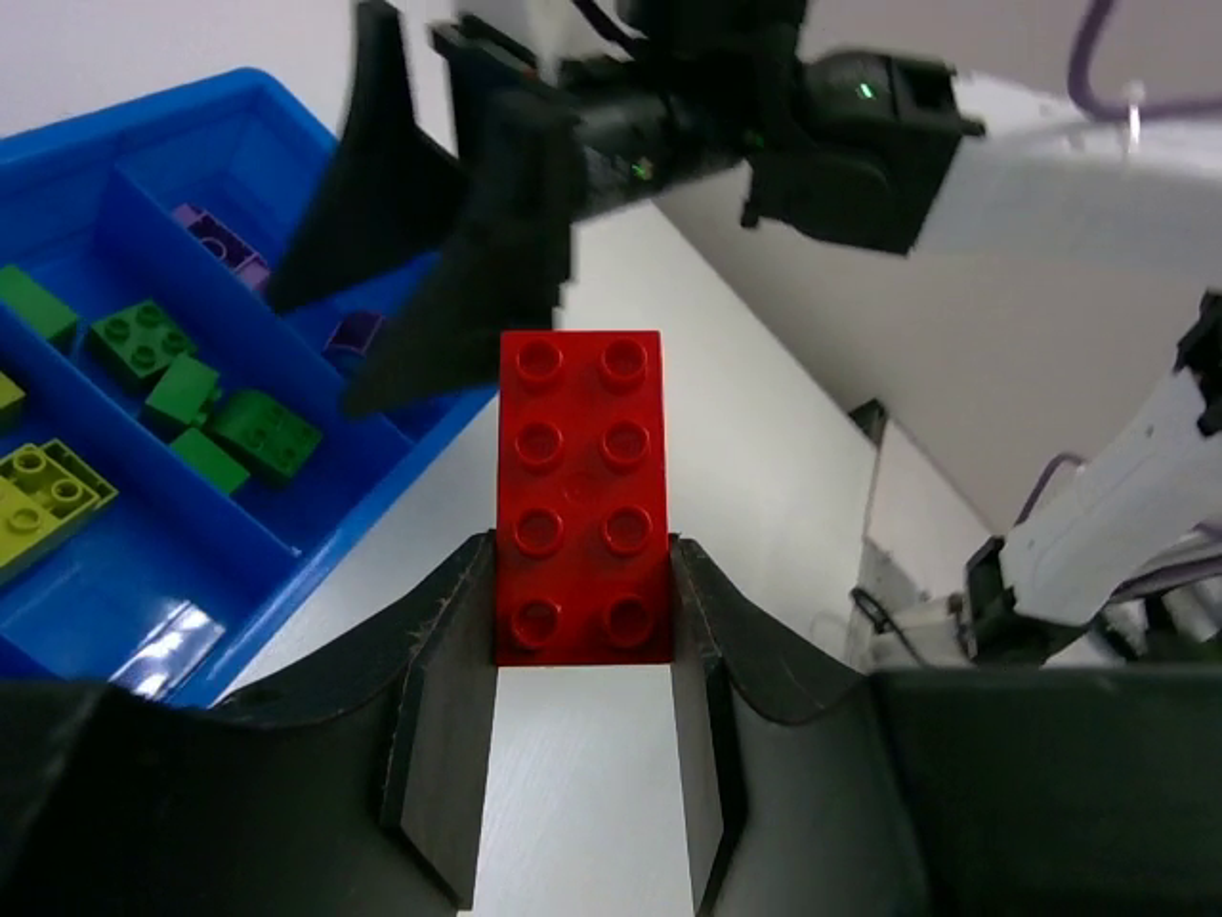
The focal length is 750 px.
If you were moving the green studded square brick located at x=134, y=342 instead, would you move it right or left, as the camera sees it, to put it dead centre?
=> right
Is `depth(the green studded square brick located at x=134, y=342) - depth(the red lego located at x=583, y=533)` positive or negative?
=> positive
If the green studded square brick located at x=134, y=342 is pushed straight away from the red lego located at x=583, y=533, which way does the green studded square brick located at x=134, y=342 slide in the image, right or left?
=> left
